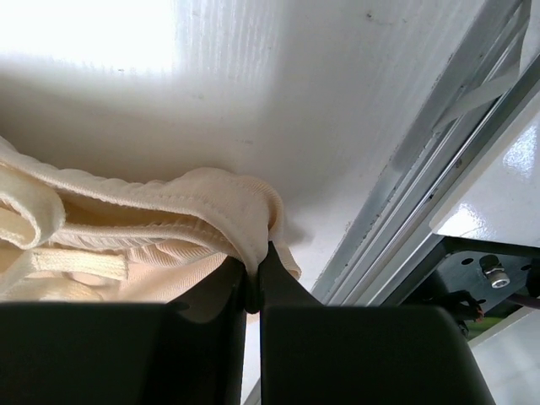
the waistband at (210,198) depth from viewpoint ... 0.126 meters
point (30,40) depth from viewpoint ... 0.102 meters
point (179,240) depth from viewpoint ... 0.148 meters
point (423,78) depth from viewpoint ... 0.116 meters
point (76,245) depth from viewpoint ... 0.154 meters
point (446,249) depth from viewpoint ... 0.186 meters
